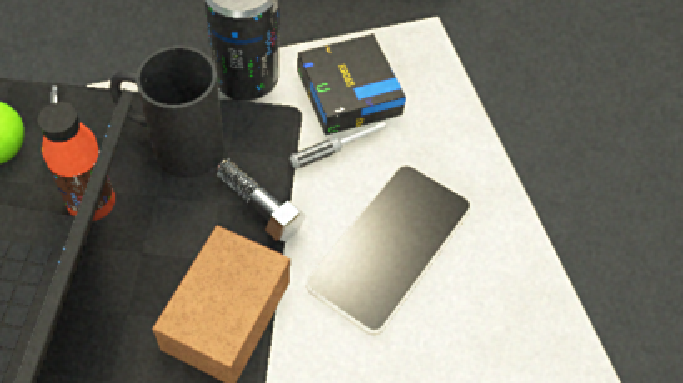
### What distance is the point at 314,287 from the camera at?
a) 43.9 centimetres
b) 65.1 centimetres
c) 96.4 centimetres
b) 65.1 centimetres

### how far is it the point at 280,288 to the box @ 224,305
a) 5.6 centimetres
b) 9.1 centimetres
a) 5.6 centimetres

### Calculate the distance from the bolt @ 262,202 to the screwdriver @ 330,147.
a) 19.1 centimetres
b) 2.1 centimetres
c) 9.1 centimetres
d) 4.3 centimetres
c) 9.1 centimetres

